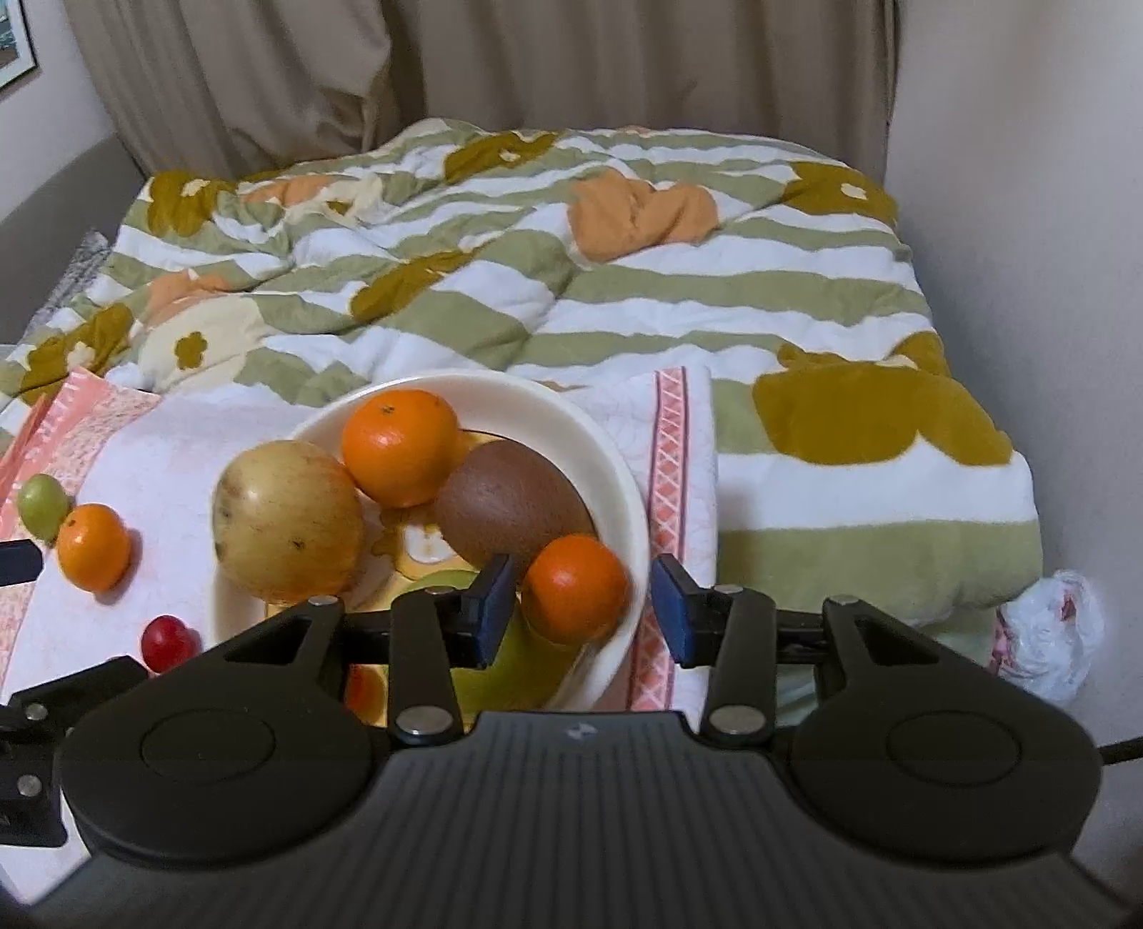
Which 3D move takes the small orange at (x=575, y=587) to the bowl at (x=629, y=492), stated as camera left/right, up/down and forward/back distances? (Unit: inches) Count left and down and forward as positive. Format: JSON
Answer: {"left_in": -0.8, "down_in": -1.1, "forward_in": 1.4}
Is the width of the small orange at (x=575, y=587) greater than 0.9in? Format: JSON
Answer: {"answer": true}
